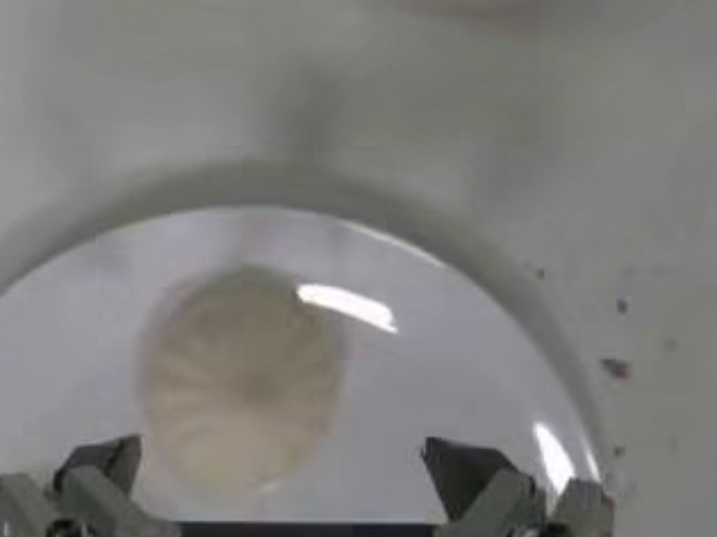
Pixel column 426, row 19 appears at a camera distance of 0.325 m.
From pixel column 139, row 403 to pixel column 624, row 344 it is 0.209 m.
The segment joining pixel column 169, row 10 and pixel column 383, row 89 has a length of 0.094 m.
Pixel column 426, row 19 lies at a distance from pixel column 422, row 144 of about 0.054 m.
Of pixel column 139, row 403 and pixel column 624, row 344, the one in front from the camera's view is pixel column 139, row 403.
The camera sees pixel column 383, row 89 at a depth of 0.319 m.
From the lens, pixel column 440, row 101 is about 0.325 m away.
